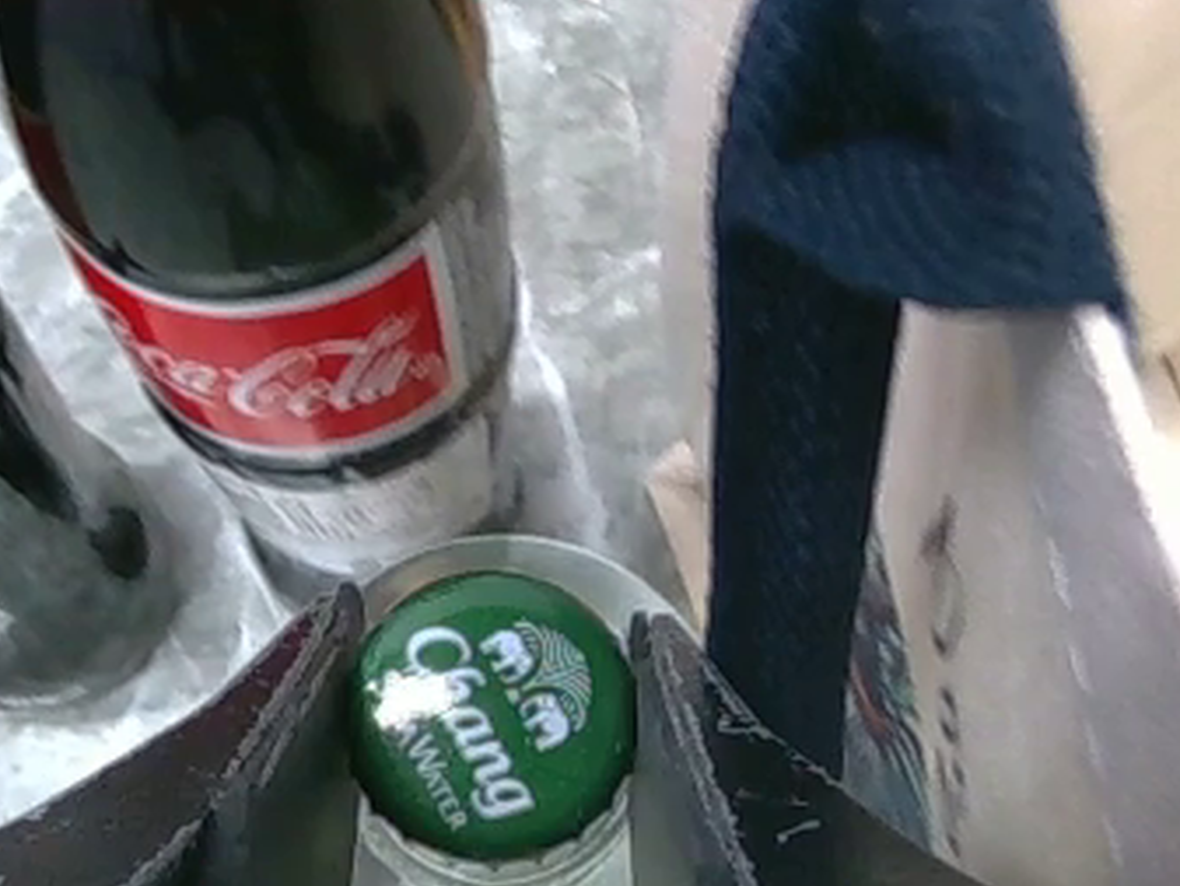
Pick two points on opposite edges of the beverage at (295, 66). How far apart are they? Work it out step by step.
Real size ≈ 5.5 cm
Edge pixels: (14, 127), (479, 27)
Size in the image = √((479 − 14)² + (127 − 27)²) = 476 px
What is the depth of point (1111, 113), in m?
0.21
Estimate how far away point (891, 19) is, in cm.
7.9
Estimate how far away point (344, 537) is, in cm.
24.2
